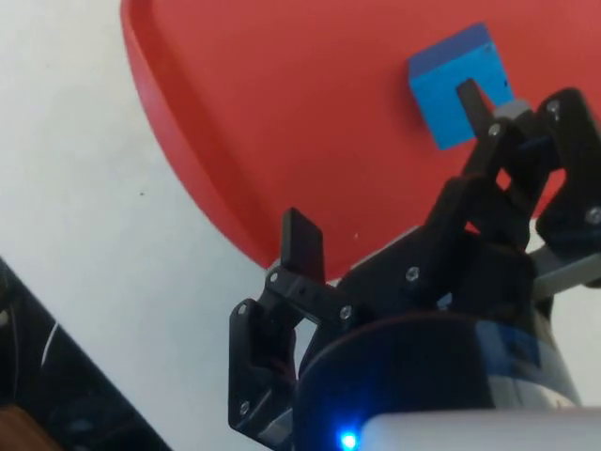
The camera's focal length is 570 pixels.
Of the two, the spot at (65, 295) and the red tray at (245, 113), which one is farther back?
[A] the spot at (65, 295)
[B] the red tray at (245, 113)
A
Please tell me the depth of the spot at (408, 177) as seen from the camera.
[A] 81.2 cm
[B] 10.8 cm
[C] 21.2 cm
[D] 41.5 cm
D
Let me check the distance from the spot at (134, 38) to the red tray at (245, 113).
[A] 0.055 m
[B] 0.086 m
B
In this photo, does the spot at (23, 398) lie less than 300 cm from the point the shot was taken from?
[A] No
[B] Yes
B
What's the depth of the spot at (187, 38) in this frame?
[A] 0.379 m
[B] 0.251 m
A
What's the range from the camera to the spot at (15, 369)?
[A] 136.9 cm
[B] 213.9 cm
A
